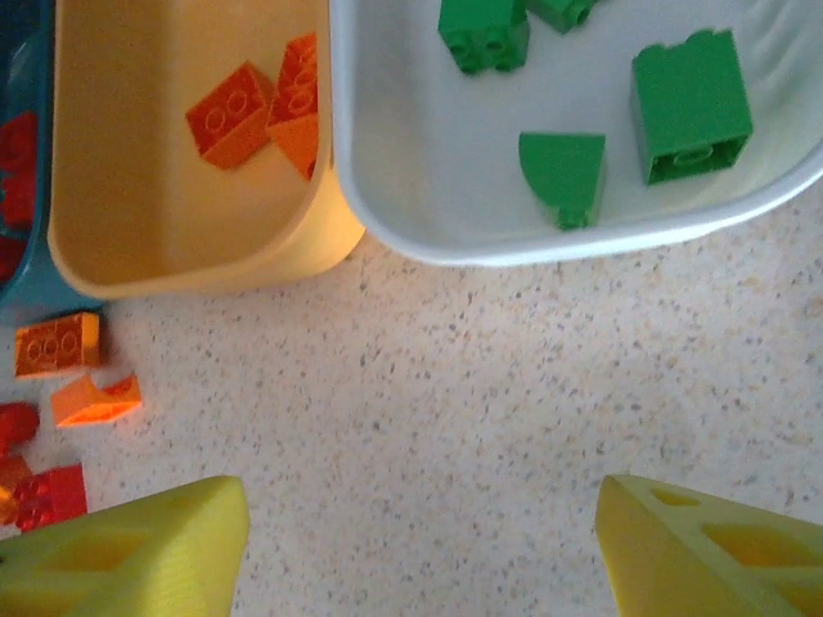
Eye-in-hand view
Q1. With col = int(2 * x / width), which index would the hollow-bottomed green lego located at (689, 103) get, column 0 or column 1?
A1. Column 1

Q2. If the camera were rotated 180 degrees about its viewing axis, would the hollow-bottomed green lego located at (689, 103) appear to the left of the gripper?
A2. Yes

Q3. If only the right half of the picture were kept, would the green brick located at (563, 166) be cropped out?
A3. No

